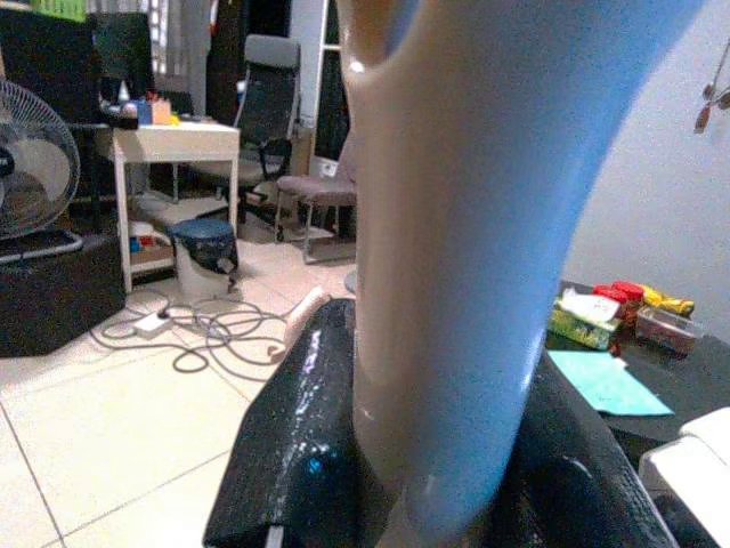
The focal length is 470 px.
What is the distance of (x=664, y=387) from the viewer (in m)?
0.96

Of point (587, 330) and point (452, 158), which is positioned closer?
point (452, 158)

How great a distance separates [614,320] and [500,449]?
1207 millimetres

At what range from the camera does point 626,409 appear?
34.86 inches

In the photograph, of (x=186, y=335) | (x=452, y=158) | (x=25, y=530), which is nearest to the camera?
(x=452, y=158)

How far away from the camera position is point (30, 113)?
128.6 cm

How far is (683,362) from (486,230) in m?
1.26

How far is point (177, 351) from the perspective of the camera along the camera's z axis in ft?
4.92

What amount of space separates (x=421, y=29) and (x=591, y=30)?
0.02 meters

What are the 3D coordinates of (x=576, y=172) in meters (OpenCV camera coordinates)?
(0.023, -0.011, 0.051)

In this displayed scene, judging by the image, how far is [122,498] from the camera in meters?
0.99

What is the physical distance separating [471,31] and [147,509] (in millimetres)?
1166

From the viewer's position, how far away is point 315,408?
0.198 feet

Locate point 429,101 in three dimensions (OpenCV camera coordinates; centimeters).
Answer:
(0.6, -1.8, 4.8)

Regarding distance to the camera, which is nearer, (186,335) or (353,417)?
(353,417)

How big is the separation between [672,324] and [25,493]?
1.50 m

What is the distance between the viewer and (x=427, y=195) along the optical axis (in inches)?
2.05

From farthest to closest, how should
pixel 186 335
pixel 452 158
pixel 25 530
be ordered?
pixel 186 335 > pixel 25 530 > pixel 452 158

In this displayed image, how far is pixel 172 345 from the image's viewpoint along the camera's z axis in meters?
1.52

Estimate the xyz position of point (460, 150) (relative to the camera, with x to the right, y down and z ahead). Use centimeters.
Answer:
(1.0, -1.3, 4.8)

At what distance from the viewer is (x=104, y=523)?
93.6 centimetres

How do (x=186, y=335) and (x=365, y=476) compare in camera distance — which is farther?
(x=186, y=335)

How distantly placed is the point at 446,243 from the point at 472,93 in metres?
0.02
